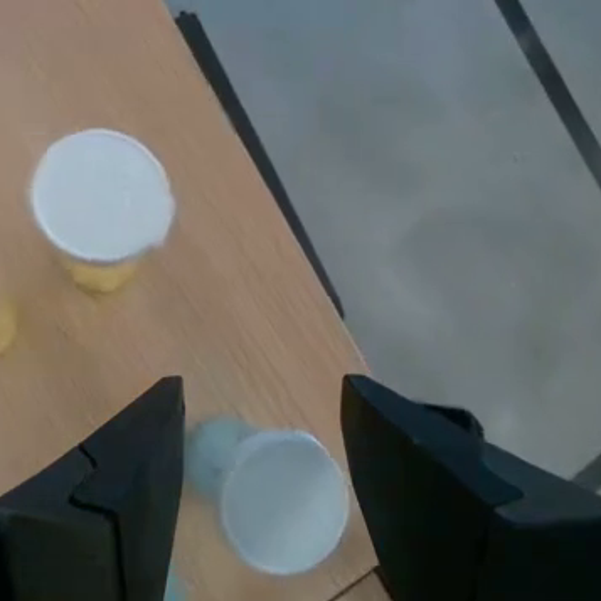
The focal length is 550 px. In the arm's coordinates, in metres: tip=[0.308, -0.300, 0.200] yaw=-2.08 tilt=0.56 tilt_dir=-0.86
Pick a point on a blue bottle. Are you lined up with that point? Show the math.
Blue bottle: pixel (276, 499)
Spot straight below the gripper: (215, 396)
Error right in the image ≈ 0.000 m
Error up in the image ≈ -0.020 m
Image right, in the arm's axes = (cos(yaw), sin(yaw)) = (cos(-2.08), sin(-2.08)) = (-0.487, -0.873)
Image up, in the arm's axes = (-sin(yaw), cos(yaw)) = (0.873, -0.487)
Move = error right × image right + error up × image up = 0.000 × (-0.487, -0.873) + (-0.020) × (0.873, -0.487) = (-0.017, 0.010) m
Goal = tip + move = (0.308, -0.300) + (-0.017, 0.010) = (0.291, -0.290) m
Length of the move = √((-0.017)² + 0.010²) = 0.01972 m
Lined up (within 0.02 m)? 0.01972 < 0.02, so yes
